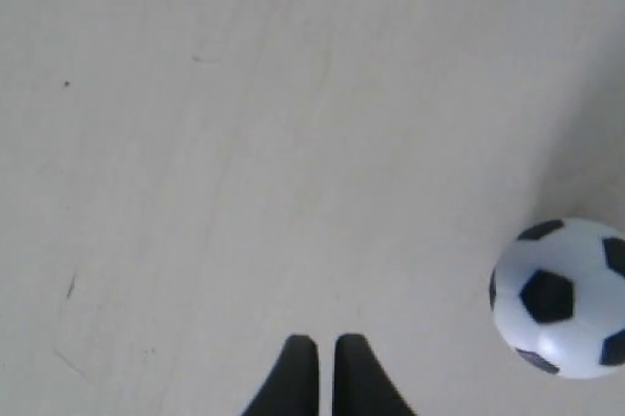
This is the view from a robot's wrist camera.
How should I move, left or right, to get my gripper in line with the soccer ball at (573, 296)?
right
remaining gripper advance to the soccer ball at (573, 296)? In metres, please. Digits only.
0.007
